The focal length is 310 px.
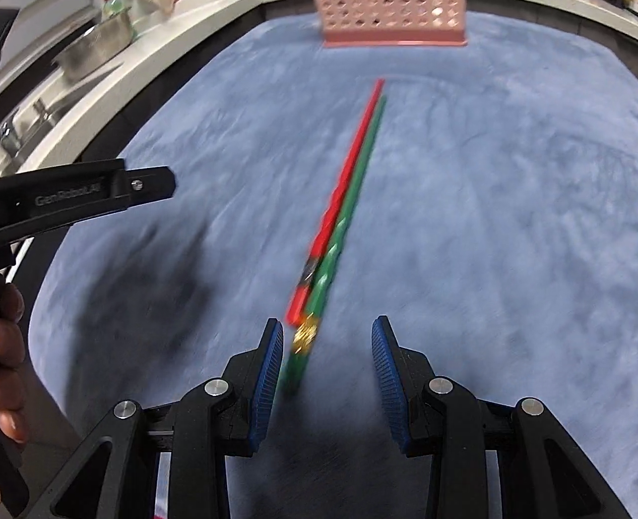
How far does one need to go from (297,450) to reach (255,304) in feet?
0.269

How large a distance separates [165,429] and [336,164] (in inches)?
7.57

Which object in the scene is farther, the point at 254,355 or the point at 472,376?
the point at 472,376

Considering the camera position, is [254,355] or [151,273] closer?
[254,355]

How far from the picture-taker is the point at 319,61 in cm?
31.6

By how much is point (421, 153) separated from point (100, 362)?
0.896 feet

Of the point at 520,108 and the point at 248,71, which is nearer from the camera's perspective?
the point at 520,108

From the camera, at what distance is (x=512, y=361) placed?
4.83 inches

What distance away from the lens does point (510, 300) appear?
138mm

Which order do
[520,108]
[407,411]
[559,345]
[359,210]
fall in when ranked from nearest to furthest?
[407,411] → [559,345] → [359,210] → [520,108]

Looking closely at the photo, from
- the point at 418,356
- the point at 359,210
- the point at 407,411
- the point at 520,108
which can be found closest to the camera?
the point at 407,411

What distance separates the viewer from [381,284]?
16.0 centimetres

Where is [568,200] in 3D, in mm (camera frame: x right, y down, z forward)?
(164, -38, 155)

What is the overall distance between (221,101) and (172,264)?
0.213 metres

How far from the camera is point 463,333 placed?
137mm

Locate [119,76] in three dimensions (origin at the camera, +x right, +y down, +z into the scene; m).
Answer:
(-0.316, -0.282, 0.351)

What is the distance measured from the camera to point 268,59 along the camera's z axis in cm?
35.3

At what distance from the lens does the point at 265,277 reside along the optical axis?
17.9cm

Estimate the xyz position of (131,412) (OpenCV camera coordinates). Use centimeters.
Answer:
(-5.0, 4.1, 6.5)

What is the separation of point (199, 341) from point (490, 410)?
0.496ft

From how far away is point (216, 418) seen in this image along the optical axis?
71 mm

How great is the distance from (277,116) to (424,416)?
26.7cm

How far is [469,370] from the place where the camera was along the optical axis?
0.127 m
